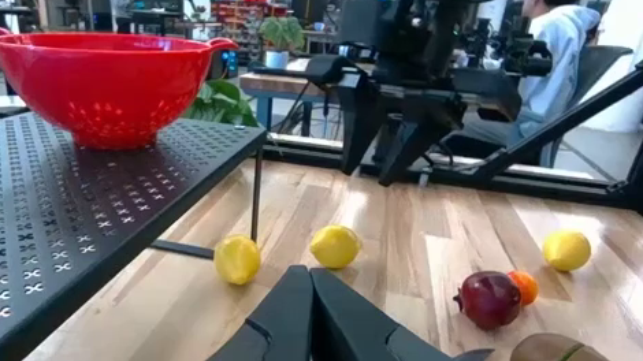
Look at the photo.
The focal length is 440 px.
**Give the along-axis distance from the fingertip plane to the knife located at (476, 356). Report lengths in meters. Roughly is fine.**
around 0.19 meters

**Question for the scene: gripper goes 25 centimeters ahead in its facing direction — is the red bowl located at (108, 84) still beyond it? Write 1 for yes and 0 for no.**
0

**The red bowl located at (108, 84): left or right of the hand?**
left

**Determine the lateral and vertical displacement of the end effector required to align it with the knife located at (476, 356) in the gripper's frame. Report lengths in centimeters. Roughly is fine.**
15 centimeters right and 16 centimeters down

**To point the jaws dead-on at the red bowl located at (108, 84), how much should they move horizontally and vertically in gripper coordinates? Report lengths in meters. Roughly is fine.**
0.11 meters left and 0.04 meters up

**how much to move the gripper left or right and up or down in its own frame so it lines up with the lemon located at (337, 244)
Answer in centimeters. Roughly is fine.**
6 centimeters right and 12 centimeters down

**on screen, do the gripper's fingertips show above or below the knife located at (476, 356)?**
above

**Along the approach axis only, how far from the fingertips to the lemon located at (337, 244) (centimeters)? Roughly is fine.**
around 32 centimeters

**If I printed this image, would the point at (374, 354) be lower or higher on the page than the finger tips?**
lower

